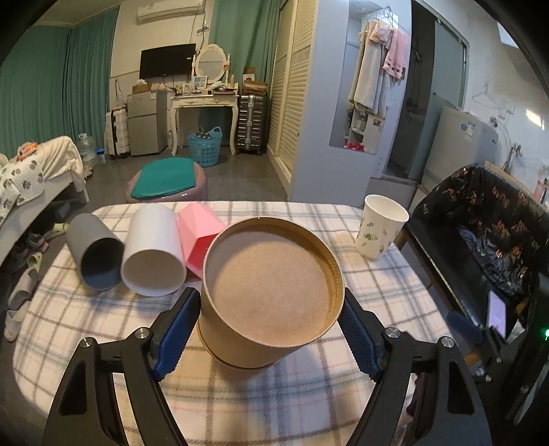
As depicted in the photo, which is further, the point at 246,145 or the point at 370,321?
the point at 246,145

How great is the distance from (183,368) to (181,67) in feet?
9.511

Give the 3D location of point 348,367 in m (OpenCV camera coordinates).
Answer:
(0.079, 0.129, 0.165)

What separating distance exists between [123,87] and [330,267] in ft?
10.737

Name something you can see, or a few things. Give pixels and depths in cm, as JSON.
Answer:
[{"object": "white cup", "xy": [152, 254], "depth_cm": 18.2}, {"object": "plaid tablecloth", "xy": [308, 394], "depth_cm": 14.4}, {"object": "pink faceted cup", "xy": [198, 237], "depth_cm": 20.7}, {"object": "brown paper cup", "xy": [270, 292], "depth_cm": 10.5}, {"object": "grey cup", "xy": [94, 254], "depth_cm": 22.3}]

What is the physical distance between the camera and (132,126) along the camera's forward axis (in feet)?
6.216

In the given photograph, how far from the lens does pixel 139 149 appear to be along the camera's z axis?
211.2 cm

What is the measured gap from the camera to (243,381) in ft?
0.497

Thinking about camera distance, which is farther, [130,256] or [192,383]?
[130,256]

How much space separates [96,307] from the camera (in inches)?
7.04

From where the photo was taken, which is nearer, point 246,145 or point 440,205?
point 440,205

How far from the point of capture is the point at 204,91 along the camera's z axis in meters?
1.867

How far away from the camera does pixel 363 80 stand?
36.70 inches

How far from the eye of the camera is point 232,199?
1.469 meters

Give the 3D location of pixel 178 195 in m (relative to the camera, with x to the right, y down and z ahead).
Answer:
(-0.223, -0.100, 0.495)

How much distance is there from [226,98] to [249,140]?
558mm

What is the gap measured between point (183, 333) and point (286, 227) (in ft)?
0.276

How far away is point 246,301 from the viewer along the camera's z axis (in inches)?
3.91
